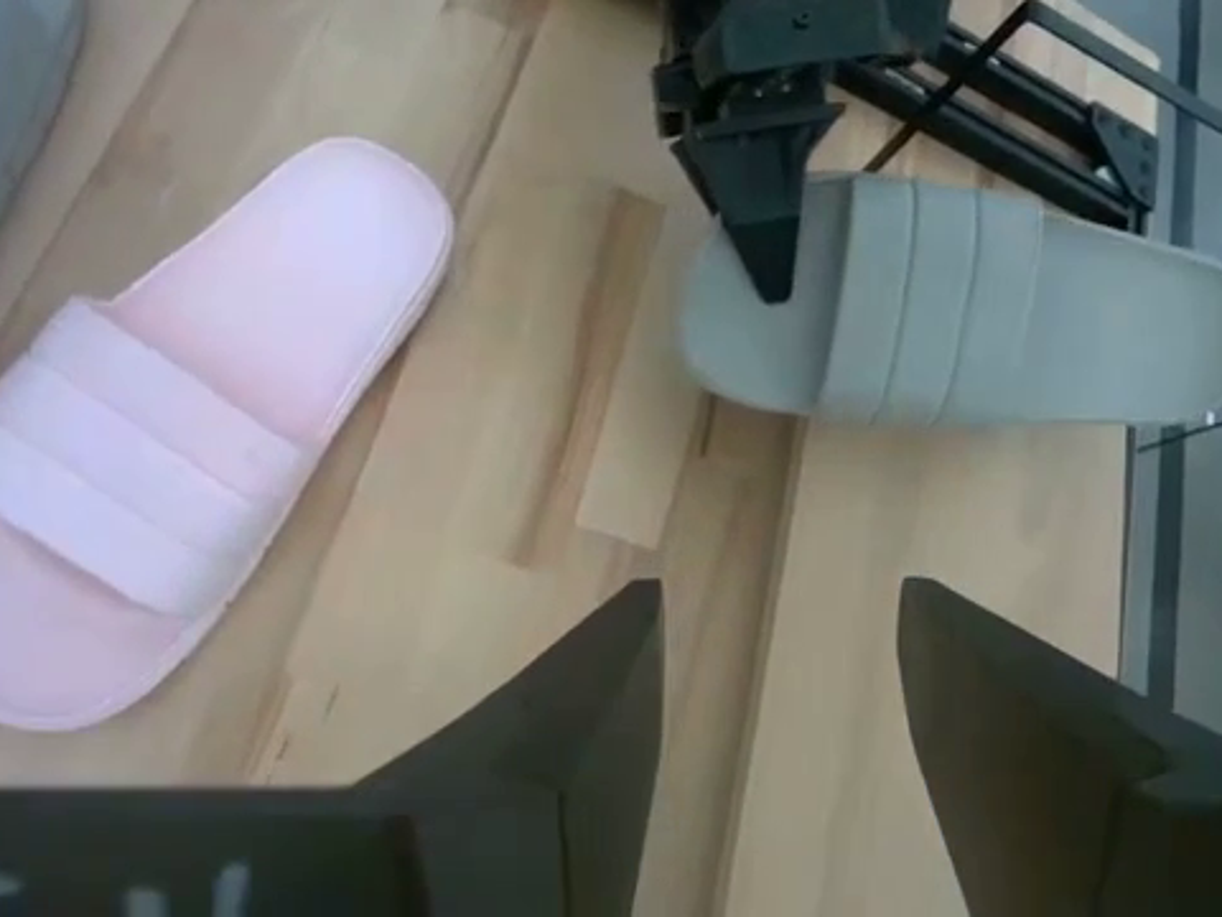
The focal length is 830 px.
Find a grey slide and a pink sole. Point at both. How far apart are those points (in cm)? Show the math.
Grey slide: at (983, 314), depth: about 32.3 cm
Pink sole: at (281, 306), depth: about 31.9 cm
Offset in the image plane: about 27.4 cm
Depth offset = 32.3 - 31.9 = 0.4 cm
Straight-line distance = sqrt(offset in the image plane^2 + depth offset^2) = sqrt(27.4^2 + 0.4^2) = 27.4 cm
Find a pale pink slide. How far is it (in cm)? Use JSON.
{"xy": [123, 469], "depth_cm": 27.3}
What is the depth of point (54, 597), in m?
0.282
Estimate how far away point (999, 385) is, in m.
0.337
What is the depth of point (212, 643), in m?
0.318
